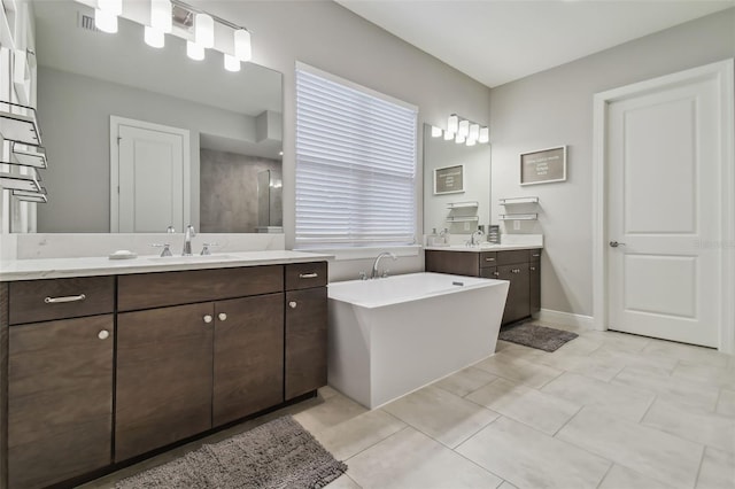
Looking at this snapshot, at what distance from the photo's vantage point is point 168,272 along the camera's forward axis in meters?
1.43

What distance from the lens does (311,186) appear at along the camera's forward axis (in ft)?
8.59

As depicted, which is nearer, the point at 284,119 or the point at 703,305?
the point at 284,119

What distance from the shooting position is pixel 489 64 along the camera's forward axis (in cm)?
369

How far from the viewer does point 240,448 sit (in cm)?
150

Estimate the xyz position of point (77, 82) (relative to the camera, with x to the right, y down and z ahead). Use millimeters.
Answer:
(-1479, -829, 1707)

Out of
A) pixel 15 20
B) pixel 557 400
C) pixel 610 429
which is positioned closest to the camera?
pixel 15 20

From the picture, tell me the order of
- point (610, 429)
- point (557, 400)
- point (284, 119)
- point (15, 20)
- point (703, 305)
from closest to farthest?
point (15, 20)
point (610, 429)
point (557, 400)
point (284, 119)
point (703, 305)

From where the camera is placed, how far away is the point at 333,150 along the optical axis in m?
2.75

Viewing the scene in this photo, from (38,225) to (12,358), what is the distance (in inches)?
31.9

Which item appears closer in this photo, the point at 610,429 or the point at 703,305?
the point at 610,429

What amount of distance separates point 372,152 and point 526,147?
2063mm

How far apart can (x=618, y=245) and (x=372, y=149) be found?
2623 mm

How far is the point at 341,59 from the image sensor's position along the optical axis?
2781 millimetres

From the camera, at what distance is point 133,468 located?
1.39 m

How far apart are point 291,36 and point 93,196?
1715mm

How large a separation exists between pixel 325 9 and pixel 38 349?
280cm

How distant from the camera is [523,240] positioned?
397cm

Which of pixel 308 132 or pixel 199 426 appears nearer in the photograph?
pixel 199 426

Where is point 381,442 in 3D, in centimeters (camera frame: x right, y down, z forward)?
(7, 93, 157)

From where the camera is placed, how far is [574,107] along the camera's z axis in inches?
141

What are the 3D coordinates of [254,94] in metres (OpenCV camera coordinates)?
(-0.77, -1.03, 2.29)

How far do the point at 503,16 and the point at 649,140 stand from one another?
5.94 ft
